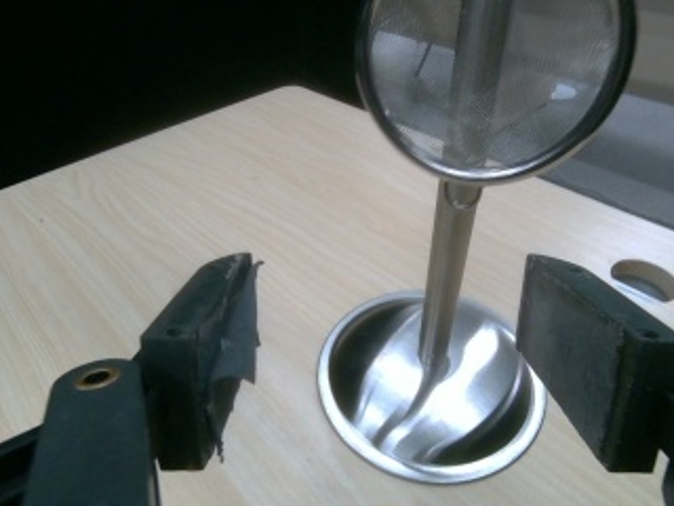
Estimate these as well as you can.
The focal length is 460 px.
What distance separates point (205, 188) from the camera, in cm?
47.2 cm.

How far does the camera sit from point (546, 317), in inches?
3.6 in.

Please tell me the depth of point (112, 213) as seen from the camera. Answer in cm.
44.8 cm.

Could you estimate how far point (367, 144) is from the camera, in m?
0.528 m.

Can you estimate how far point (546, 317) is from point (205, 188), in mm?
427 mm.

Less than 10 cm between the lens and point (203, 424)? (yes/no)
Yes.

